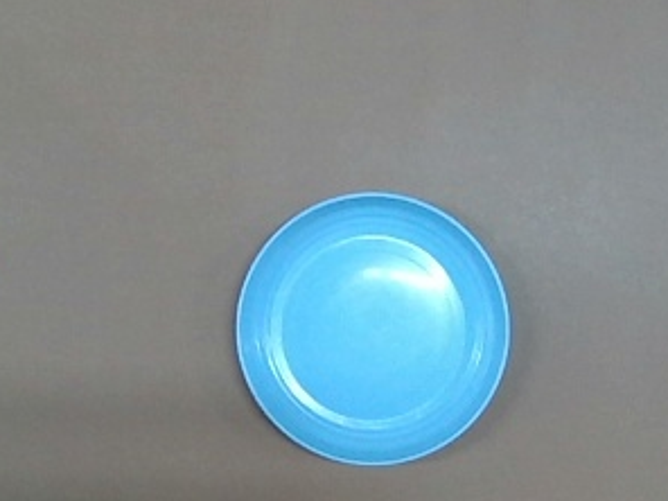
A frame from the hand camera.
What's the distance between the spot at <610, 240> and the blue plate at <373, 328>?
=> 0.187m
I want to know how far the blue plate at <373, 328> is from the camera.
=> 0.642m
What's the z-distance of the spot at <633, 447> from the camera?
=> 0.633m
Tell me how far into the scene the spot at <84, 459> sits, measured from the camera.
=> 0.659m
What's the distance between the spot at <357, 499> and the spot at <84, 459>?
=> 0.209m
